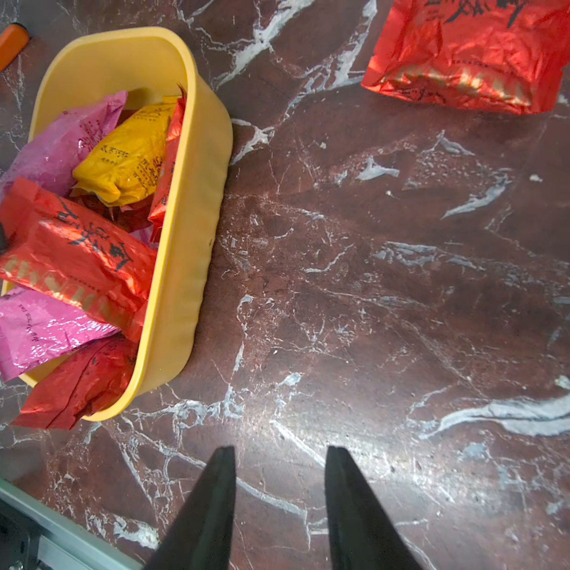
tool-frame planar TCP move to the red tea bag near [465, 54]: Right: 9.3 cm / up: 11.1 cm
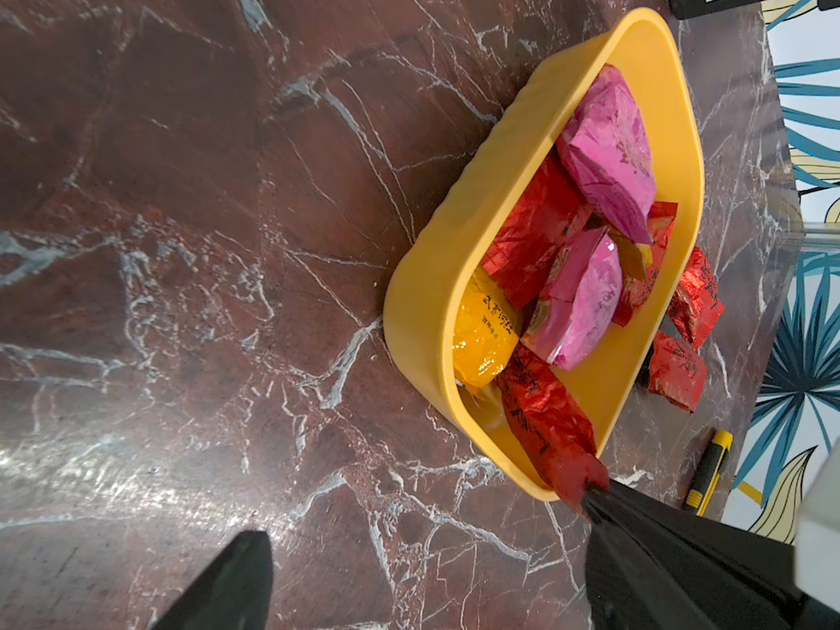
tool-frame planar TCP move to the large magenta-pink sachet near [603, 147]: Right: 7.5 cm / up: 5.1 cm
